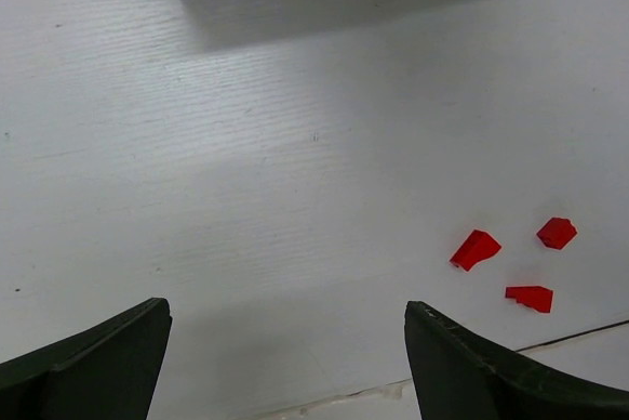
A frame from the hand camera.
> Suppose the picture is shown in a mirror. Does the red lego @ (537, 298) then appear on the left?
yes
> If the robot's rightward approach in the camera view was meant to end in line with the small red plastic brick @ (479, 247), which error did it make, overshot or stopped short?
stopped short
